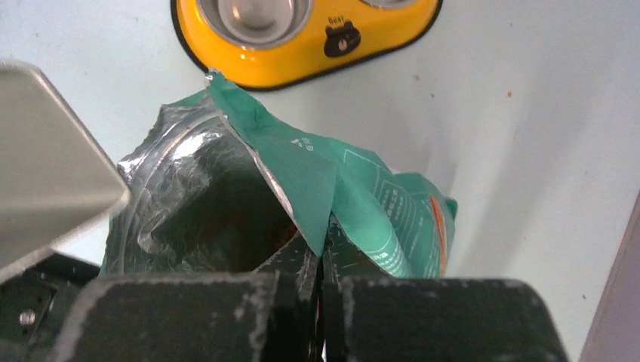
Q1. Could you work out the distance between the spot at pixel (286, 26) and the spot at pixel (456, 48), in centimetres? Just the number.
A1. 25.0

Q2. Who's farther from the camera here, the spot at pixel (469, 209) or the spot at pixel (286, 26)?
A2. spot at pixel (469, 209)

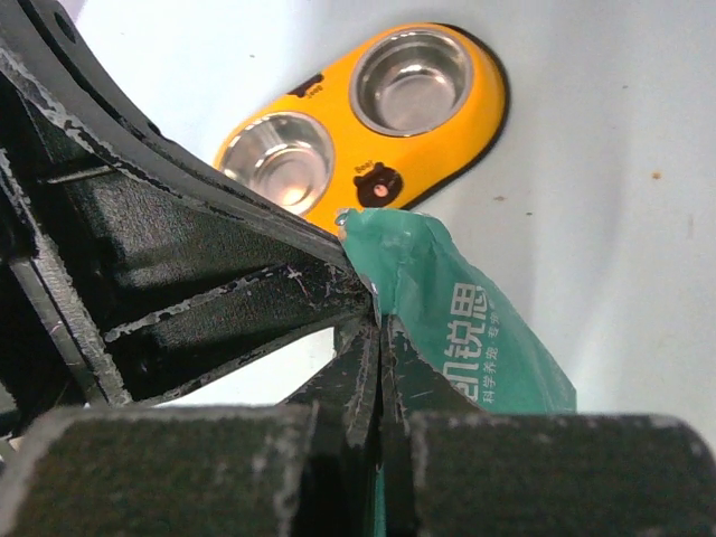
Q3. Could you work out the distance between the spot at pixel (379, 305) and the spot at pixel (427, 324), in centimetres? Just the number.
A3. 2.5

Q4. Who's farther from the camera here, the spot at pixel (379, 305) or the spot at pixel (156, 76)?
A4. spot at pixel (156, 76)

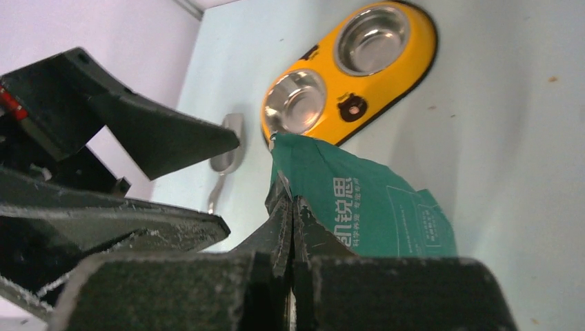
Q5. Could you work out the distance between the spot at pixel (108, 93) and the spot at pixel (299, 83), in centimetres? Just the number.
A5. 43.6

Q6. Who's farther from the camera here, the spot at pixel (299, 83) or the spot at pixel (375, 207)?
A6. spot at pixel (299, 83)

